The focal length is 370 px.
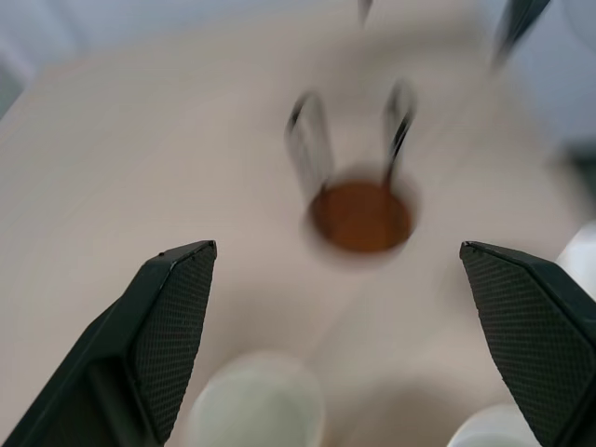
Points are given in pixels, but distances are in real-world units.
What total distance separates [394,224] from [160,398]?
0.272 metres

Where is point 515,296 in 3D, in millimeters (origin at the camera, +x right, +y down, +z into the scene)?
(46, 15, 78)

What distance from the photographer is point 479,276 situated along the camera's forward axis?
0.095m

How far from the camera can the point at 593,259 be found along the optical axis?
252mm

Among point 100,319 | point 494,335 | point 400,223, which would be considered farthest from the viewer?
point 400,223

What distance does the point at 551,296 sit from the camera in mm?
67

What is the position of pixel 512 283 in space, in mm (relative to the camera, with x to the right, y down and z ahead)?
(46, 13, 79)

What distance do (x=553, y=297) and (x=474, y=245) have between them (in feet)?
0.101

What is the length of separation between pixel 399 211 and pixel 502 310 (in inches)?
9.50

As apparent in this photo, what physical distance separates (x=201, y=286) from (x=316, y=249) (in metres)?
0.234

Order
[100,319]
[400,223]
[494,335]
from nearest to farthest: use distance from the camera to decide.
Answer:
[100,319] → [494,335] → [400,223]

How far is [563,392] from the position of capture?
64 mm

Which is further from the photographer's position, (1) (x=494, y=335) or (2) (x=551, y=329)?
(1) (x=494, y=335)

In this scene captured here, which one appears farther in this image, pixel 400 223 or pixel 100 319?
pixel 400 223

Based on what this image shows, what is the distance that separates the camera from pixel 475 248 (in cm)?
9.6

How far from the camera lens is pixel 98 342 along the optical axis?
5.9cm

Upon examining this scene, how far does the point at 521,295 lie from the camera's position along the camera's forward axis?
2.97 inches

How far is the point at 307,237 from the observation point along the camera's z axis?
1.077 ft

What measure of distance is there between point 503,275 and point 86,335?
0.280 feet

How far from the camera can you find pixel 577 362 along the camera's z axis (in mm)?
61

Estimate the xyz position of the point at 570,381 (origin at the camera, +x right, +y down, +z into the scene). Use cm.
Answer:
(4.7, 2.7, 6.2)

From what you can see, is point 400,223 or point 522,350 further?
point 400,223
